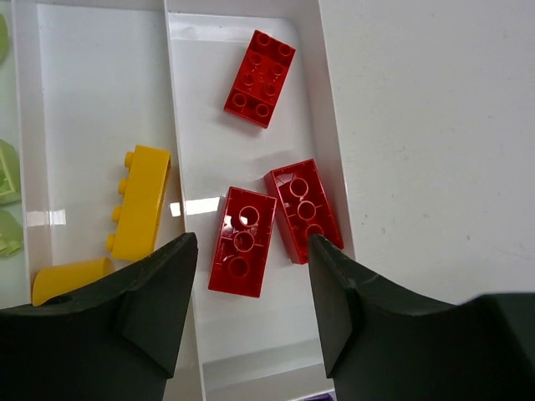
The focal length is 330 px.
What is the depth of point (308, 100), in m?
0.244
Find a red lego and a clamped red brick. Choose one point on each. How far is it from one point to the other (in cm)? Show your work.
Red lego: at (264, 67), depth ≈ 21.9 cm
Clamped red brick: at (305, 215), depth ≈ 21.2 cm
Gap across the image ≈ 10.3 cm
Depth gap = 21.9 - 21.2 = 0.7 cm
Distance = sqrt(gap across the image^2 + depth gap^2) = sqrt(10.3^2 + 0.7^2) = 10.3 cm
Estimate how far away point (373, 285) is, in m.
0.088
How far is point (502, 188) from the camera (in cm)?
29.5
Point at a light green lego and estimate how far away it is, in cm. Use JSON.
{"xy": [13, 188], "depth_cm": 17.4}
